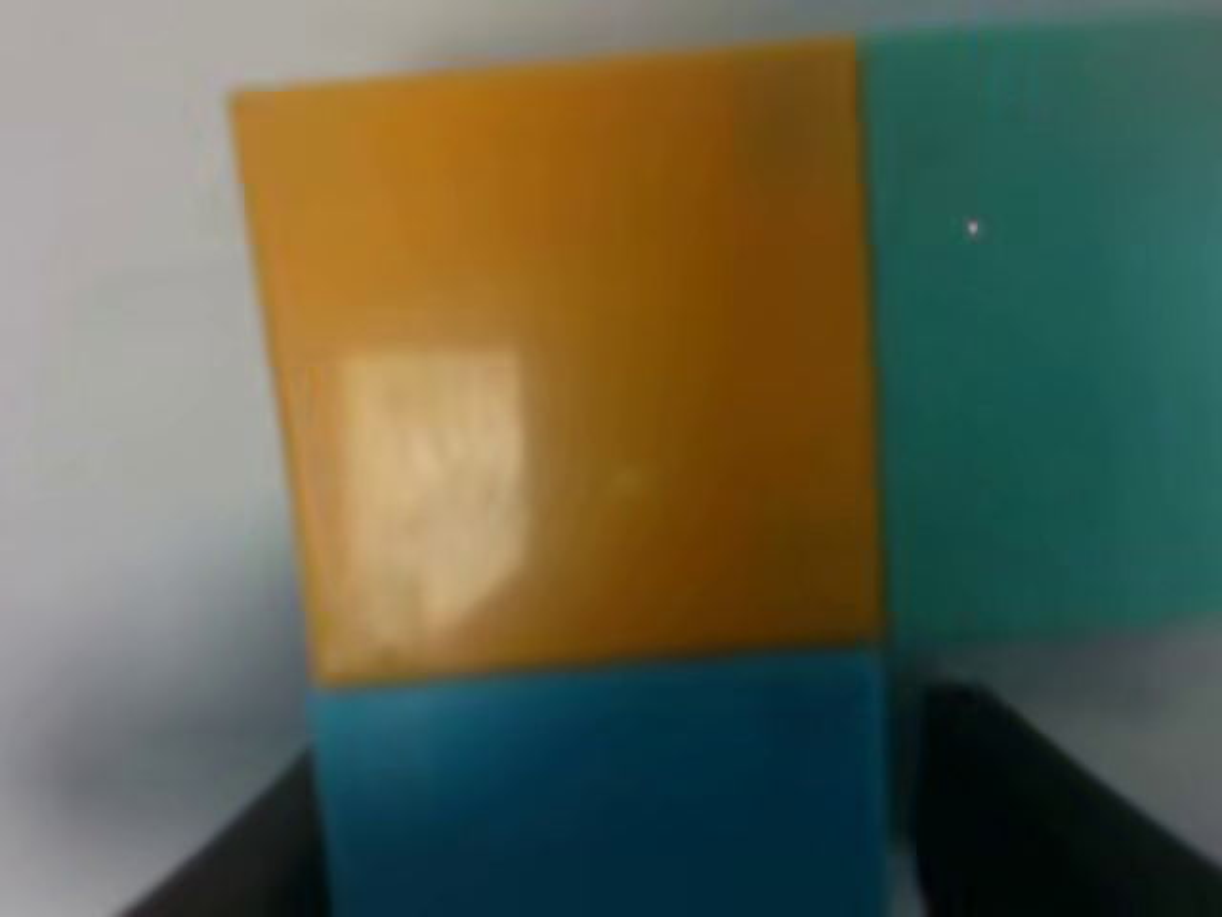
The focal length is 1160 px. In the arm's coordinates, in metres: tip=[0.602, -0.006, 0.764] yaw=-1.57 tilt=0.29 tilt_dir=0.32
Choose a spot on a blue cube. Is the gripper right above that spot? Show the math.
Blue cube: at (602, 784)
Going straight down, the gripper lands at: (638, 749)
Gap right in the image ≈ -0.002 m
Gap up in the image ≈ 0.007 m, ignoring height (the point only appears below the landing spot because of the viewpoint)
Image right, in the arm's axes = (cos(yaw), sin(yaw)) = (cos(-1.57), sin(-1.57)) = (0.001, -1.000)
Image up, in the arm's axes = (-sin(yaw), cos(yaw)) = (1.000, 0.001)
Move = gap right × image right + gap up × image up = -0.002 × (0.001, -1.000) + 0.007 × (1.000, 0.001) = (0.007, 0.002) m
New position = tip + move = (0.602, -0.006) + (0.007, 0.002) = (0.609, -0.004) m
Length of the move = √(0.007² + 0.002²) = 0.007 m
Lined up (within 0.02 m)? 0.007 < 0.02, so yes
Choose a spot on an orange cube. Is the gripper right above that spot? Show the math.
Orange cube: at (573, 342)
Going straight down, the gripper lands at: (638, 749)
Gap right in the image ≈ -0.004 m
Gap up in the image ≈ 0.042 m
Image right, in the arm's axes = (cos(yaw), sin(yaw)) = (cos(-1.57), sin(-1.57)) = (0.001, -1.000)
Image up, in the arm's axes = (-sin(yaw), cos(yaw)) = (1.000, 0.001)
Move = gap right × image right + gap up × image up = -0.004 × (0.001, -1.000) + 0.042 × (1.000, 0.001) = (0.042, 0.004) m
New position = tip + move = (0.602, -0.006) + (0.042, 0.004) = (0.644, -0.002) m
Length of the move = √(0.042² + 0.004²) = 0.042 m
Lined up (within 0.02 m)? 0.042 ≥ 0.02, so no
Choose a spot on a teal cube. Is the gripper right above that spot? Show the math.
Teal cube: at (1041, 325)
Going straight down, the gripper lands at: (638, 749)
Gap right in the image ≈ 0.032 m
Gap up in the image ≈ 0.044 m
Image right, in the arm's axes = (cos(yaw), sin(yaw)) = (cos(-1.57), sin(-1.57)) = (0.001, -1.000)
Image up, in the arm's axes = (-sin(yaw), cos(yaw)) = (1.000, 0.001)
Move = gap right × image right + gap up × image up = 0.032 × (0.001, -1.000) + 0.044 × (1.000, 0.001) = (0.044, -0.032) m
New position = tip + move = (0.602, -0.006) + (0.044, -0.032) = (0.646, -0.038) m
Length of the move = √(0.044² + (-0.032)²) = 0.054 m
Lined up (within 0.02 m)? 0.054 ≥ 0.02, so no
